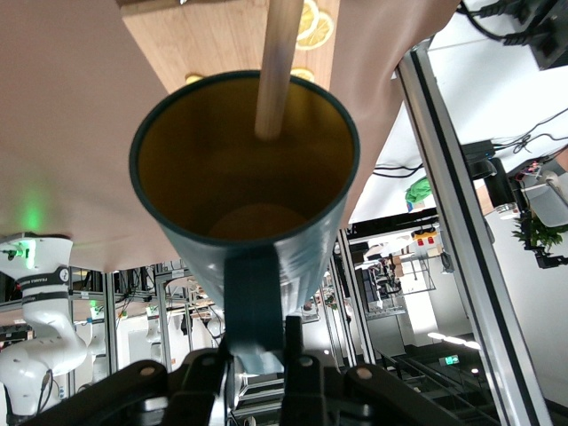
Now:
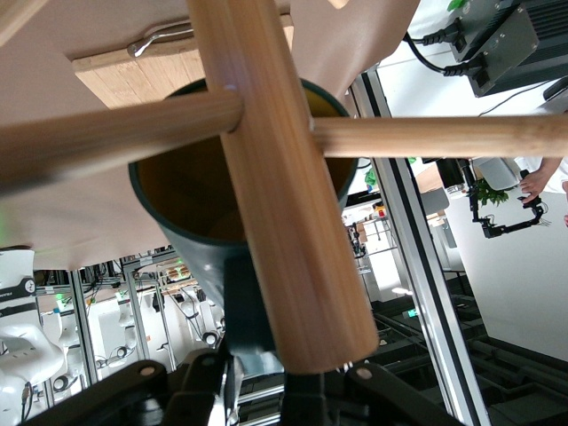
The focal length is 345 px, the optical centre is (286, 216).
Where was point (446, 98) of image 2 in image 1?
[501, 98]
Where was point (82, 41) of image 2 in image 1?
out of view
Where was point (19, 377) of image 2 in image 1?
[42, 363]
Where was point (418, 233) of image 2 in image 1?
[470, 218]
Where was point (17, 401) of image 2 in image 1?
[36, 387]
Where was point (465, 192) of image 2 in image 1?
[517, 212]
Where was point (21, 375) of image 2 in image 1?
[45, 362]
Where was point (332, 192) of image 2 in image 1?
moved
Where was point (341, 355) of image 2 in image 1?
moved
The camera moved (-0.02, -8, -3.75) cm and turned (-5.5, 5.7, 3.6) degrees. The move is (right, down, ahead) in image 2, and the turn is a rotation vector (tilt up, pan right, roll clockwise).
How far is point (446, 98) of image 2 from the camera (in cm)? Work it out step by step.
In image 1: (501, 98)
Lens distortion: small
Corrected for the turn = (501, 98) rotated by (5.5, -5.7, -3.6) degrees = (455, 55)
Disparity in y = 55 − 98 = -43 px
Pixels from centre = 55 − 216 = -161 px
Depth = (focal length × move down − pixels from centre × move ahead) ÷ disparity = (345 × (-8) − (-161) × (-3.75)) ÷ (-43) = (-2760 − 603.75) ÷ (-43) = -3363.75 ÷ (-43) = 78.2 cm
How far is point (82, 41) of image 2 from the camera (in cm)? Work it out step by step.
In image 1: out of view, so can't triangulate
Depth ≈ 33.5 cm
